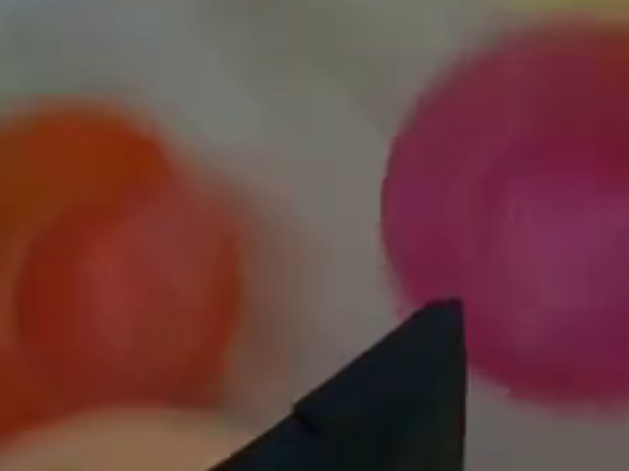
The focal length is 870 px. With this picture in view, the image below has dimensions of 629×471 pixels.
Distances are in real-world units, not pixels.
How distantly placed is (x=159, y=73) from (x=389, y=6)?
3.76 inches

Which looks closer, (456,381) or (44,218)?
(456,381)

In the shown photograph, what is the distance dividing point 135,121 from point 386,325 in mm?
108

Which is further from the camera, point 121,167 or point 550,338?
point 121,167

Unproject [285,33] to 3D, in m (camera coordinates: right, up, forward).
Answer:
(-0.010, 0.078, 0.344)

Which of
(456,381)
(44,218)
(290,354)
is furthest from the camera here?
(44,218)

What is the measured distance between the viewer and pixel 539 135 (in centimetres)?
29.4

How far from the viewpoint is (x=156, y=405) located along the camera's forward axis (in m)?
0.328

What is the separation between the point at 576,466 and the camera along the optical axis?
273mm

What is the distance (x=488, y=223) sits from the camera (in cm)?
29.6

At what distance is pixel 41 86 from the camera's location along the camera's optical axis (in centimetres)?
38.0

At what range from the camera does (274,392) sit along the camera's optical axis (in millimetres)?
317

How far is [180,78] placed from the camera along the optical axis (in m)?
0.357

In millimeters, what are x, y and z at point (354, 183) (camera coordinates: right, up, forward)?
(16, 19, 320)

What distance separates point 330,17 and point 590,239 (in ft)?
0.436

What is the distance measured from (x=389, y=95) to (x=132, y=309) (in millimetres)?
122

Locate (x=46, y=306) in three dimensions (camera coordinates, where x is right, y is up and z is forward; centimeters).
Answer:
(-9.6, -2.6, 35.4)

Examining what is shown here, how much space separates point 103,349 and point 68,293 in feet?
0.087

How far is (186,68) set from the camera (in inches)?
14.05

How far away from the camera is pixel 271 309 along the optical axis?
323 millimetres

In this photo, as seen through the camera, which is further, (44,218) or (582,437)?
(44,218)

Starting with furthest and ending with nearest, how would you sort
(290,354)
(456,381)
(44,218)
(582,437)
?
(44,218), (290,354), (582,437), (456,381)

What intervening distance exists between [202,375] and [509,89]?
5.81 inches
